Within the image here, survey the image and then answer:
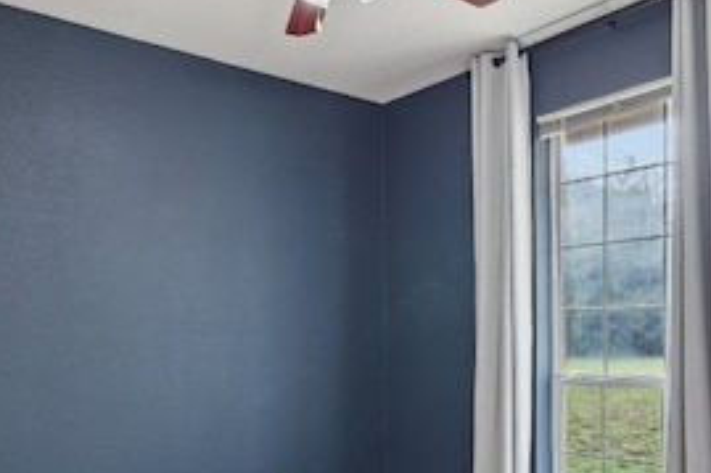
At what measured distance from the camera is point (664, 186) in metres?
3.31

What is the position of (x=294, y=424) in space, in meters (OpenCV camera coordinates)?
(-0.35, 1.10, 4.05)

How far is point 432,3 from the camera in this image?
337 cm

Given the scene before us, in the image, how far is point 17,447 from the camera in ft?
10.2

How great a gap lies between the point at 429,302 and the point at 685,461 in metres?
1.78

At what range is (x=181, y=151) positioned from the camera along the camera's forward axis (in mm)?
3818

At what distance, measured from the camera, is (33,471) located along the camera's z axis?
10.2 ft

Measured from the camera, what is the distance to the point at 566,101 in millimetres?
3704

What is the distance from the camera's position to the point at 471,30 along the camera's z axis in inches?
145

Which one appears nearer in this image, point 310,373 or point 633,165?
point 633,165

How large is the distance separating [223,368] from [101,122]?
1.37 m

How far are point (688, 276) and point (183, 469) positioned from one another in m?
2.53

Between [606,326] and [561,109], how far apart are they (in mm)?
1096

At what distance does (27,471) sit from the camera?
310cm

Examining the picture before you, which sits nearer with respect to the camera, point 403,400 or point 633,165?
point 633,165

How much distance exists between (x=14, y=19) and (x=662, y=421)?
11.1 ft

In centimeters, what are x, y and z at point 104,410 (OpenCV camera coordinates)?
(-121, 85, 337)

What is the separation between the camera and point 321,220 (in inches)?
171

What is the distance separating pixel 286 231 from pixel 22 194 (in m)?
1.42

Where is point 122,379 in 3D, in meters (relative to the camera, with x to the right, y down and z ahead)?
(-1.14, 0.71, 3.46)
